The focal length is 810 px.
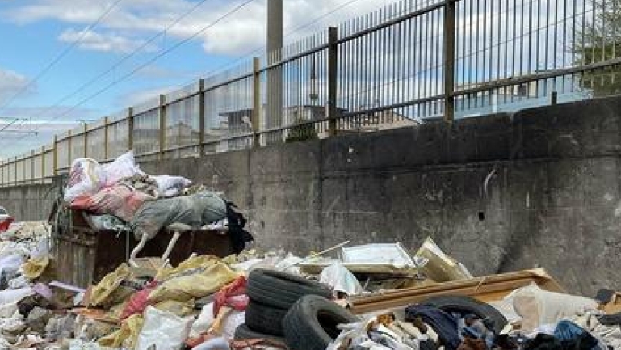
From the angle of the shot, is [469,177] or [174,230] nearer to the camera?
[469,177]

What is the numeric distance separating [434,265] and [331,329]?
8.69ft

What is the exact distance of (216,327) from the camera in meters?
6.85

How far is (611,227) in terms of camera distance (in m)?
6.70

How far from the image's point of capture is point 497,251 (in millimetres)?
8049

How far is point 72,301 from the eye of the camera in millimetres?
10656

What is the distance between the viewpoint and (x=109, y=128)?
2494 cm

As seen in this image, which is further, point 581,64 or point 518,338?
point 581,64

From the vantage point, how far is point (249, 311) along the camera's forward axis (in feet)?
21.3

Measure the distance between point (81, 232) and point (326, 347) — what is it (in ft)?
22.8

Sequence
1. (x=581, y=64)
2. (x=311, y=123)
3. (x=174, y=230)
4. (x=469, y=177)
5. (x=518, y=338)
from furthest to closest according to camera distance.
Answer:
(x=311, y=123), (x=174, y=230), (x=469, y=177), (x=581, y=64), (x=518, y=338)

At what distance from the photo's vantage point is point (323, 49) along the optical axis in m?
12.4

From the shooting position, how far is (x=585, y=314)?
6079 mm

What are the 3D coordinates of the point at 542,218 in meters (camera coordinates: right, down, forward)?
(2.18, 0.41, 7.45)

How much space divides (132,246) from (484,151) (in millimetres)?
4971

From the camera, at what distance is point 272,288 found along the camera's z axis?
21.1 ft

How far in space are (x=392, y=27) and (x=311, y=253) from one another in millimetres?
3186

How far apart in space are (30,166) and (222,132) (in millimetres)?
25460

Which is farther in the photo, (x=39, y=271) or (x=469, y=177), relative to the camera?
(x=39, y=271)

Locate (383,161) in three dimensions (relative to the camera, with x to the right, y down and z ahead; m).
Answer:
(0.92, -0.17, 10.00)

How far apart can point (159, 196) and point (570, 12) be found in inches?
253

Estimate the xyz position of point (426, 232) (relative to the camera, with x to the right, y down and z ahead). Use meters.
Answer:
(1.34, 0.66, 9.18)

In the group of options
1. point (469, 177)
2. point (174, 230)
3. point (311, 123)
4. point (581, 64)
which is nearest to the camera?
point (581, 64)
